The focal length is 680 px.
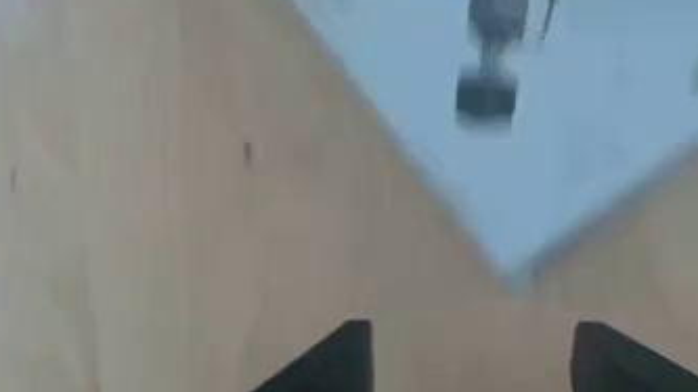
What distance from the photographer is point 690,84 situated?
144 mm

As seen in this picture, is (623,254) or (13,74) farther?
(13,74)

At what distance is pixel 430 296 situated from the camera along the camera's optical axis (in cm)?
15.4

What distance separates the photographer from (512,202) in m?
0.148

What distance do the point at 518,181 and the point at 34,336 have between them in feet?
0.422

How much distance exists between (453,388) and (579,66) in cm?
7.7

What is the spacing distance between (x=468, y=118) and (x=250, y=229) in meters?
0.060

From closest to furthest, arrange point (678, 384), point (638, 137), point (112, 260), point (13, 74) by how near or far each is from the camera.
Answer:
point (678, 384)
point (638, 137)
point (112, 260)
point (13, 74)

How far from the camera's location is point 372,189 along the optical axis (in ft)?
0.540

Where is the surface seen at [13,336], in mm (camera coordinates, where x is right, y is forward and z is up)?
(-87, 181, -37)

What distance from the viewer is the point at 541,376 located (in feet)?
0.471

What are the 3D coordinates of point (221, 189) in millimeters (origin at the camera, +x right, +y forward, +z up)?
(-32, 175, 1)

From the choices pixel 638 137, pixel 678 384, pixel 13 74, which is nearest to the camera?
pixel 678 384

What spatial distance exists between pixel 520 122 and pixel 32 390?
13.8 cm

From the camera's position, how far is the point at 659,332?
13.9cm

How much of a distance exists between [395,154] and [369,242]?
0.022 m

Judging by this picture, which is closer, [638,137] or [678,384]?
[678,384]

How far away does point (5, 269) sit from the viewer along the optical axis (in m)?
0.187

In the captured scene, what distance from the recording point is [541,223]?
0.477 ft

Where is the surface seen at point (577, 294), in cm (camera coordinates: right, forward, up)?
(5.1, 14.6, -2.2)

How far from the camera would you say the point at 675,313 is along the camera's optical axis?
13.9 centimetres

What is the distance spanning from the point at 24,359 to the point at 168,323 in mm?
41

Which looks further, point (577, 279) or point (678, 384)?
point (577, 279)
